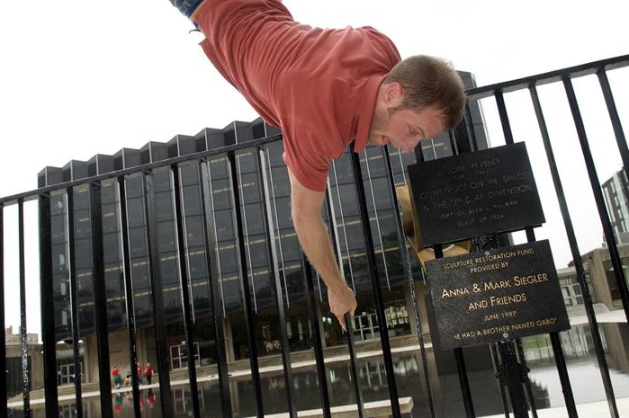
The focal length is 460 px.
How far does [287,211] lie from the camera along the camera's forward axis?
35760 mm

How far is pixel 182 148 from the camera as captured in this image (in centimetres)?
4253

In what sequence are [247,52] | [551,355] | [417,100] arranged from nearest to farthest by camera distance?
[417,100] < [247,52] < [551,355]

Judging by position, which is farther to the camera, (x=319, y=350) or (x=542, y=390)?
(x=542, y=390)

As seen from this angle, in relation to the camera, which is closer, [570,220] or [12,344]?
[570,220]

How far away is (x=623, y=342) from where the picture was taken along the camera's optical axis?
15.6 metres

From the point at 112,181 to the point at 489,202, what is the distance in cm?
243

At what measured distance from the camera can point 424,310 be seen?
3879 centimetres

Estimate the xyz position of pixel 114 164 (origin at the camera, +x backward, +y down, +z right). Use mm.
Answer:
(-44506, -4166, -18858)

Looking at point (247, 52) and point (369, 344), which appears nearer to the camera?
point (247, 52)

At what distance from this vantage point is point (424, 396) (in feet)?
34.4

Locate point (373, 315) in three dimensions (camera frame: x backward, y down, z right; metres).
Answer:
(-40.09, 9.28, 5.16)

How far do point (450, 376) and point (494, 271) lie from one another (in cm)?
1414

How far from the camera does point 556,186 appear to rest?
97.6 inches

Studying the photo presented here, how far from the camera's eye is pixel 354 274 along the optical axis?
35943mm

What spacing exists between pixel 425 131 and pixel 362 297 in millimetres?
38702

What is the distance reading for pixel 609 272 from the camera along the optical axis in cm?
5195

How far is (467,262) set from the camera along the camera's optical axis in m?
2.23

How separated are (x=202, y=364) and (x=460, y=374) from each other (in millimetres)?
42330

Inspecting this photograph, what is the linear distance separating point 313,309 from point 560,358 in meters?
1.30

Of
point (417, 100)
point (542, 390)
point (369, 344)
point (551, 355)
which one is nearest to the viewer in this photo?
point (417, 100)

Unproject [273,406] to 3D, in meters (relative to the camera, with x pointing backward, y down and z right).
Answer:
(-12.88, 5.48, -1.14)

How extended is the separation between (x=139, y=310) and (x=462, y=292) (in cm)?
4320
